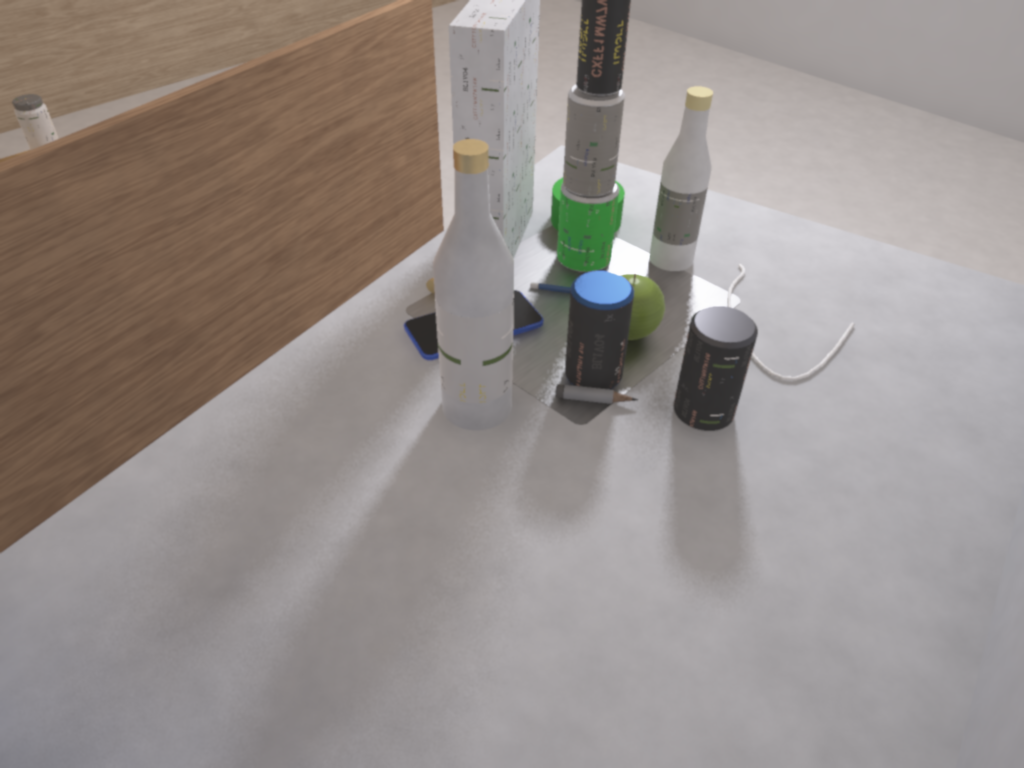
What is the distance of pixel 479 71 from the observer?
853 millimetres

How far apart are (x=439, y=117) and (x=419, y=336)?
231.9 centimetres

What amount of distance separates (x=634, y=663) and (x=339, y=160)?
0.95 m

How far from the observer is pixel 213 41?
3.29 metres

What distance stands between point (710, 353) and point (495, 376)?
0.695 feet

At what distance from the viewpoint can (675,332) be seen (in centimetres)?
96.6

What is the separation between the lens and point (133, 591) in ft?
2.27

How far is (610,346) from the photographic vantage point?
0.84 meters

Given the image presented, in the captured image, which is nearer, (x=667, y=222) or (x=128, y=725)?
(x=128, y=725)

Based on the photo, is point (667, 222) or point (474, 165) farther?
point (667, 222)

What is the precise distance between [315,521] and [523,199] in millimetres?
541

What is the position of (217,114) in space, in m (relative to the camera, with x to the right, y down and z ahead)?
(-0.392, -0.359, 1.059)

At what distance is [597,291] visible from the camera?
0.82 m

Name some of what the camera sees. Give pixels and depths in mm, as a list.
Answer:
- marker (590, 394): 865 mm

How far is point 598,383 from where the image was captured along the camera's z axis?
2.863ft

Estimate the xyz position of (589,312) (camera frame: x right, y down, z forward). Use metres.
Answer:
(0.079, -0.073, 0.811)

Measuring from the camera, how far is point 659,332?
0.97 meters

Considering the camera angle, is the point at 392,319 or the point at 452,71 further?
the point at 392,319
